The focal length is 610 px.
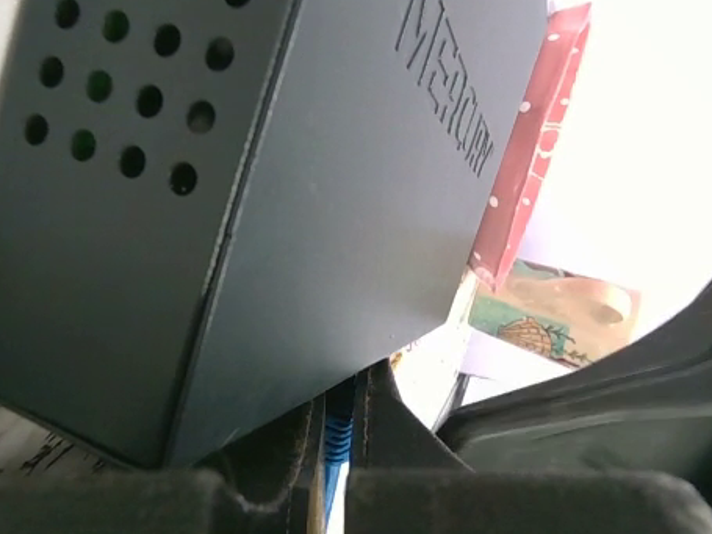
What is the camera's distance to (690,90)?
543mm

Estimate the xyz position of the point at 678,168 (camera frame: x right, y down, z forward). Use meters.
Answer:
(0.304, -0.093, 0.565)

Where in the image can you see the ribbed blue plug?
[330, 434]

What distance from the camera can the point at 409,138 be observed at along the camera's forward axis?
0.09 meters

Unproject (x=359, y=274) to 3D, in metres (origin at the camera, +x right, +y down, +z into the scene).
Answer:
(0.001, 0.001, 0.089)

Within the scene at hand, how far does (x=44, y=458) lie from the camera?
75 millimetres

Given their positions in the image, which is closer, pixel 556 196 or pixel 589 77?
pixel 589 77

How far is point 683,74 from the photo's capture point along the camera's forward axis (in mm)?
542

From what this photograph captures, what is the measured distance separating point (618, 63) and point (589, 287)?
21.8 cm

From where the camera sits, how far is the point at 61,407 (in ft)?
0.17

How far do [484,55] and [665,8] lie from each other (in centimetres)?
52.1

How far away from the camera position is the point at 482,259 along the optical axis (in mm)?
383

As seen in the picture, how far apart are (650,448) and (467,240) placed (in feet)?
0.23

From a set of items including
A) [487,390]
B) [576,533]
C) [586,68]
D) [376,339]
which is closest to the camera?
[576,533]

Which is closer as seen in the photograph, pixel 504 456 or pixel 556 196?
pixel 504 456

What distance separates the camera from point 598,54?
1.850 feet

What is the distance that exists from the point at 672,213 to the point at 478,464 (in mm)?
535

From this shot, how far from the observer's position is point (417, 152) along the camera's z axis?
9.6 centimetres
